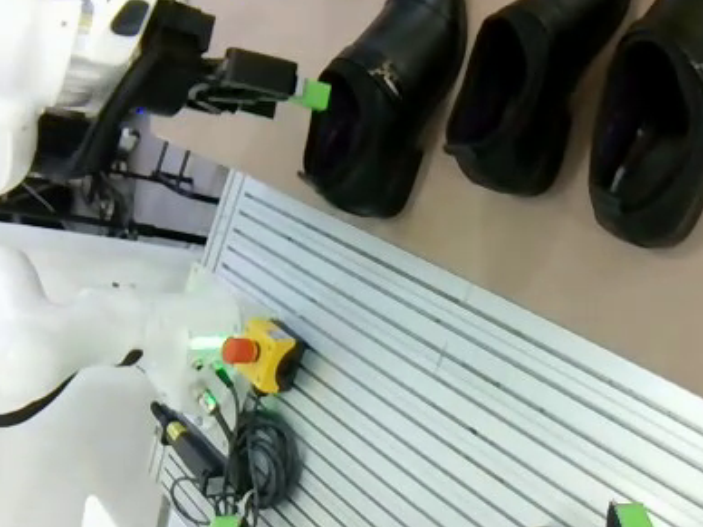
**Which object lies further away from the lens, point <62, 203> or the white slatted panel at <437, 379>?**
point <62, 203>

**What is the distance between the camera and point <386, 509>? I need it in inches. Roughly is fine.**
The depth is 30 in.

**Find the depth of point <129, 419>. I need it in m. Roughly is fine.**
Somewhere near 2.02 m.

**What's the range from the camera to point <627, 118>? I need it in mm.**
Its depth is about 416 mm.

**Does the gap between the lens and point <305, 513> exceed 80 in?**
no

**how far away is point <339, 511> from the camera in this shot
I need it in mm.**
Its depth is about 825 mm.

